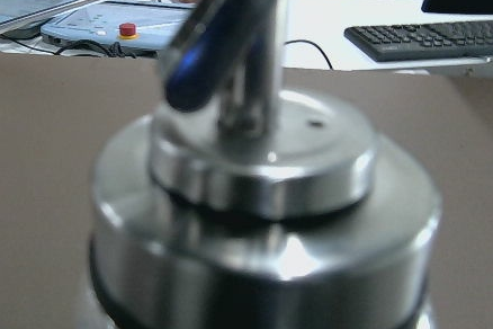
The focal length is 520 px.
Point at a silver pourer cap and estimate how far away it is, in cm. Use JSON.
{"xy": [262, 261], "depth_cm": 14.0}
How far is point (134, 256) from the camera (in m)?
0.15
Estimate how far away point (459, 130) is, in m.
0.48
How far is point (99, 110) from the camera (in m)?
0.51
